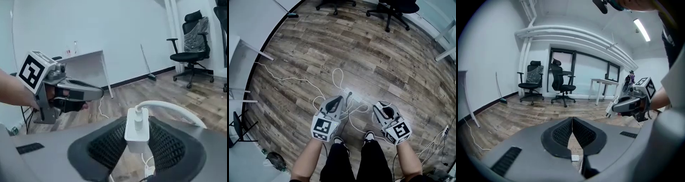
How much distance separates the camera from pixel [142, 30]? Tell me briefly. It's 183 centimetres away.
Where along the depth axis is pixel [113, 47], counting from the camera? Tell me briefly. Estimated at 190 centimetres.
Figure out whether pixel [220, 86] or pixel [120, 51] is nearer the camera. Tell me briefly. pixel [220, 86]
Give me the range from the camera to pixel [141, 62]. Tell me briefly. Pixel [141, 62] sits about 206 centimetres away.
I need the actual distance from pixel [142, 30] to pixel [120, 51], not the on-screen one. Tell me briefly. 69 centimetres or so.
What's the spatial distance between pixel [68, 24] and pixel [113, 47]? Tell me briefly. About 104 centimetres apart.
